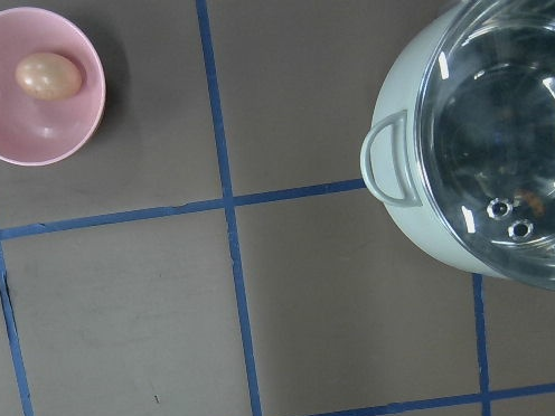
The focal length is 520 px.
Q: Please work out how wide the egg is.
A: 1.6 inches
Q: What is the real-world size of the egg at its longest?
A: 2.4 inches
Q: Checking: how far is the egg from my camera right now?
A: 18.4 inches
